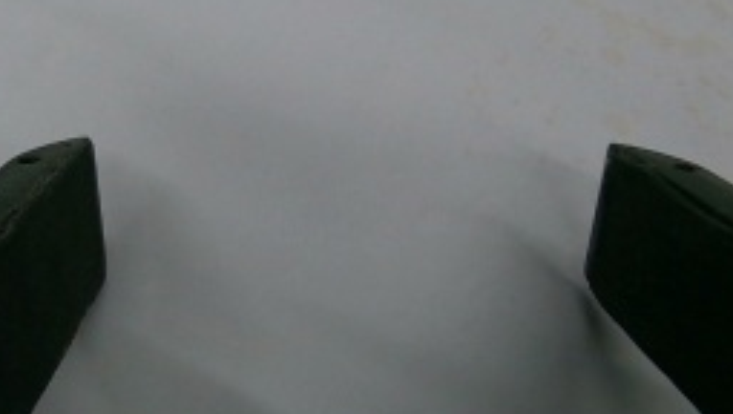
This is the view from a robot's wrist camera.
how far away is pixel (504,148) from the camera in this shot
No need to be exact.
12 centimeters

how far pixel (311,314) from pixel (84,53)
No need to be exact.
7 centimeters

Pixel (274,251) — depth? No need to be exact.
11 centimeters

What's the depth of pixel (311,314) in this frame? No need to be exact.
10 centimeters

